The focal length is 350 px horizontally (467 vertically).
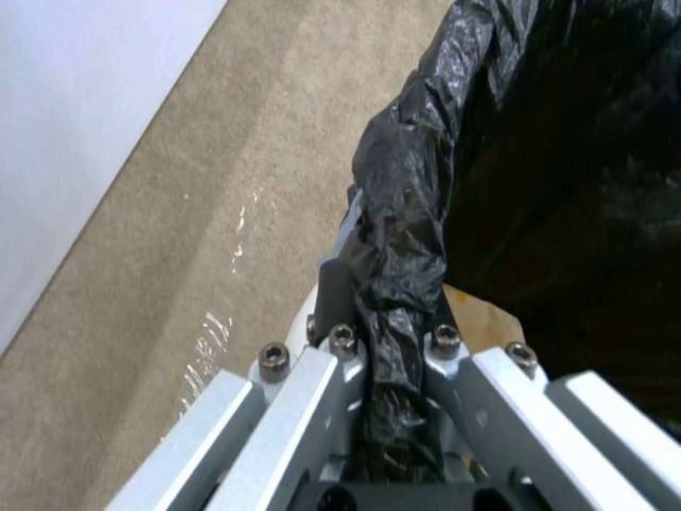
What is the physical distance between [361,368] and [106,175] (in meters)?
0.532

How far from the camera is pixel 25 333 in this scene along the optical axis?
42.4cm

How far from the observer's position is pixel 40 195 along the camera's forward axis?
0.389 meters

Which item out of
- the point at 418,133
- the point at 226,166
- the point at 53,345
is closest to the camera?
the point at 418,133

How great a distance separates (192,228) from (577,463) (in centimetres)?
54.7

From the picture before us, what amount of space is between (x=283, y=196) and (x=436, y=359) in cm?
53.6

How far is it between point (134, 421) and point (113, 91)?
0.316 m

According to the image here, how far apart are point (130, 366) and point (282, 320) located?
0.207m

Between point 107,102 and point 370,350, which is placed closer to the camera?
point 370,350

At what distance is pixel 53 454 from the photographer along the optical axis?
0.398 meters

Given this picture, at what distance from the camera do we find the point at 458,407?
8.8 centimetres

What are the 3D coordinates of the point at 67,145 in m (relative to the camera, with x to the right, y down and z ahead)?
(-0.321, -0.096, 0.403)

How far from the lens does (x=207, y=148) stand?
0.581 metres

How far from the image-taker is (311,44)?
2.455 feet

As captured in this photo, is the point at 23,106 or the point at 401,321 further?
the point at 23,106

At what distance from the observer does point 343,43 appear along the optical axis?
0.788m

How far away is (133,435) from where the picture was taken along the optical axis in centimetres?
42.9

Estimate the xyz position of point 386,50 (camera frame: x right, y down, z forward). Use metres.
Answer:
(0.108, -0.366, 0.835)

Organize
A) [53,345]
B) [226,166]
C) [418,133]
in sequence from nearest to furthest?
[418,133] < [53,345] < [226,166]

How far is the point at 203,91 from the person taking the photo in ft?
2.015

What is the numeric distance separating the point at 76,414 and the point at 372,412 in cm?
47.6

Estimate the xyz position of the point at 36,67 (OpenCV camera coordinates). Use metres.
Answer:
(-0.299, -0.137, 0.338)

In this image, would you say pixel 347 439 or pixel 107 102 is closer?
pixel 347 439
